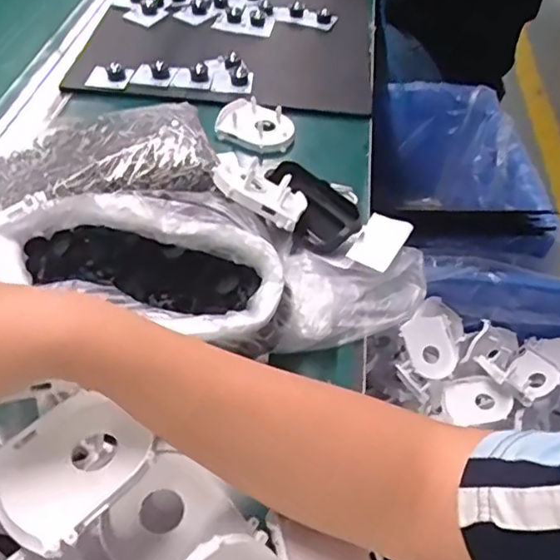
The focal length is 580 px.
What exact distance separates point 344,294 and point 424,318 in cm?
30.9

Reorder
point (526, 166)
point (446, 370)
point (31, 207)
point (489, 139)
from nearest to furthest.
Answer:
point (31, 207) < point (446, 370) < point (526, 166) < point (489, 139)

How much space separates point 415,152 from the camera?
108.3 cm

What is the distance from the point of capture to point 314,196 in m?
0.54

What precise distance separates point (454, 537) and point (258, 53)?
0.68 metres

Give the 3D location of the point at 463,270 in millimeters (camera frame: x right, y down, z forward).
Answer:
(230, -12, 729)

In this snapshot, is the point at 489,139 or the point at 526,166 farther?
the point at 489,139

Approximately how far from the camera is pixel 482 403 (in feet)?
2.34

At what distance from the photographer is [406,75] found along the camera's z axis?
1.05 m

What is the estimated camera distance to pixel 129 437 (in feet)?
1.02

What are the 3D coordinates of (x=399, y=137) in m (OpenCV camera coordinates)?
(0.218, -0.258, 1.067)

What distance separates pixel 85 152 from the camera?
53.7 cm

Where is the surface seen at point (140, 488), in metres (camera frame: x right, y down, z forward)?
(-0.076, 0.113, 0.316)

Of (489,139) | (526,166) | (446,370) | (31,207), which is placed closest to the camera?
(31,207)

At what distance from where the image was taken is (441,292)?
73.7 centimetres

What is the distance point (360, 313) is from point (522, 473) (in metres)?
0.22

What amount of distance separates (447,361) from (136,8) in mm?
613

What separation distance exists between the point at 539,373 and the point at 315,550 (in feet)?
1.70

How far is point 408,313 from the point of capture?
466 millimetres

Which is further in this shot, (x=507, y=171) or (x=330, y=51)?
(x=507, y=171)

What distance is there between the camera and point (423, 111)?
3.296 ft

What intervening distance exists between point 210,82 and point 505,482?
0.57 meters

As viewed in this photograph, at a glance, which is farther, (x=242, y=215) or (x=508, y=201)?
(x=508, y=201)
